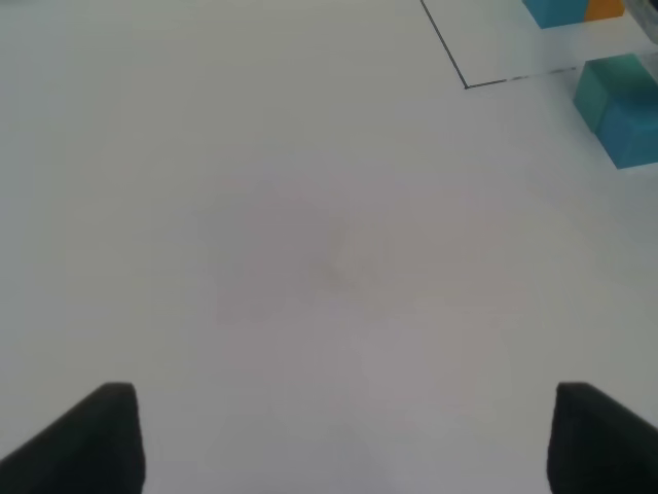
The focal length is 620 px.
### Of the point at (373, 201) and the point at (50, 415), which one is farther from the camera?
the point at (373, 201)

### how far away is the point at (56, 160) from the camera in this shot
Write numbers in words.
four hundred eighty-five millimetres

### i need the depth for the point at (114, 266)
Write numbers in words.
four hundred twenty-four millimetres

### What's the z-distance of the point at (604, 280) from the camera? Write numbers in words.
four hundred thirteen millimetres

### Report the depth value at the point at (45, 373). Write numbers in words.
three hundred seventy-seven millimetres

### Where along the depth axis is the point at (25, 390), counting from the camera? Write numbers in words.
three hundred seventy-one millimetres

